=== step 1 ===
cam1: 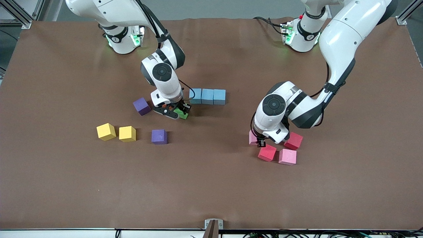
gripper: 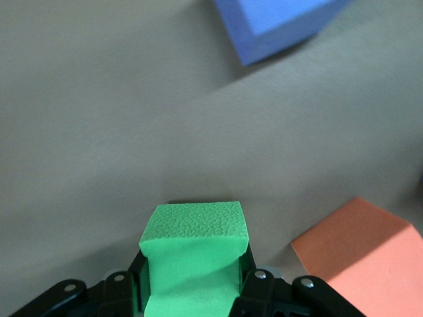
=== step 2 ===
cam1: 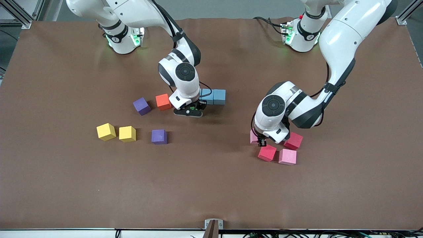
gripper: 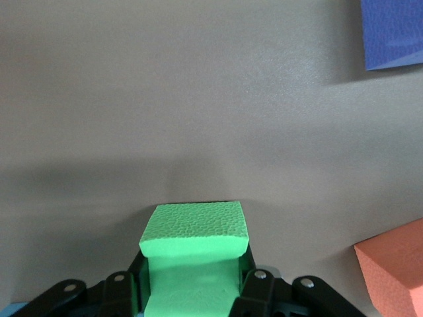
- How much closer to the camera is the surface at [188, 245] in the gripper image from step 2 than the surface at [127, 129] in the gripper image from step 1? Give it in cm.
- 6.0 cm.
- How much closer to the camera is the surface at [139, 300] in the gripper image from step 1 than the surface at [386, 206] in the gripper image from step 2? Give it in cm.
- 8.4 cm.
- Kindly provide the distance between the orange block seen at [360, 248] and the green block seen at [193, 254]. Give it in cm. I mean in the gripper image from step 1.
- ~9.5 cm.
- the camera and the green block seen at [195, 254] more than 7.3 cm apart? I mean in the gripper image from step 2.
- Yes.
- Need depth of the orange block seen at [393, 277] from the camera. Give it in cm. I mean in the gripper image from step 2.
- ~16.2 cm.
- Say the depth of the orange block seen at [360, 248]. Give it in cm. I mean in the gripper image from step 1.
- ~14.5 cm.
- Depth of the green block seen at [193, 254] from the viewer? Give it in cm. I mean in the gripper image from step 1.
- ~13.3 cm.
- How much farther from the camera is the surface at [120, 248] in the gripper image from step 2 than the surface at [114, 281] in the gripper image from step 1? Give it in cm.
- 9.3 cm.
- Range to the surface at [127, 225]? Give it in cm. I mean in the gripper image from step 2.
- ~20.2 cm.
